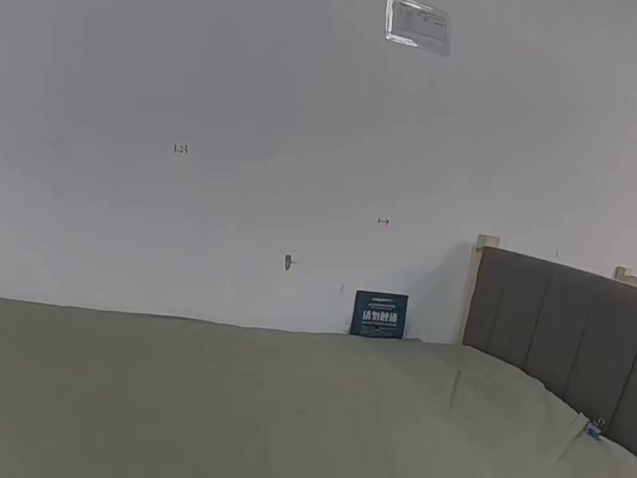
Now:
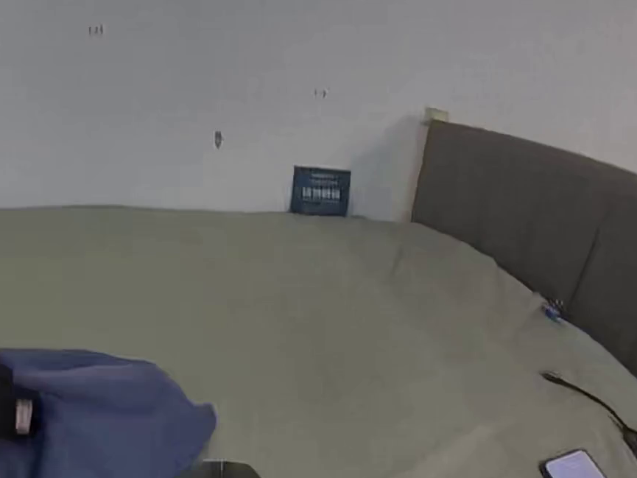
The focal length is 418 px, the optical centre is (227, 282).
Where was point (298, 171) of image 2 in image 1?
[360, 295]
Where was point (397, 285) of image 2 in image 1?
[455, 411]
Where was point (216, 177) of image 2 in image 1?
[282, 298]
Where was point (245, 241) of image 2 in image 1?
[314, 364]
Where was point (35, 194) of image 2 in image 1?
[109, 298]
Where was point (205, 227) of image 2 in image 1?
[276, 348]
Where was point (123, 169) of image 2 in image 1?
[196, 283]
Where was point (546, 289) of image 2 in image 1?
[589, 410]
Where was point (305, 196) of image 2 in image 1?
[365, 319]
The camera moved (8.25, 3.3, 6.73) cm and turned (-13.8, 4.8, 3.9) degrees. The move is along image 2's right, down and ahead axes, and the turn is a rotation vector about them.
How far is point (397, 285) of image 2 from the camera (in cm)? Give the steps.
Match in image 1: (455, 411)
Lens distortion: too large to triangulate
Depth by eye ≈ 68.5 cm
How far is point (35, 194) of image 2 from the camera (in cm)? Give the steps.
Match in image 1: (109, 298)
Lens distortion: too large to triangulate
Depth by eye ≈ 106.4 cm
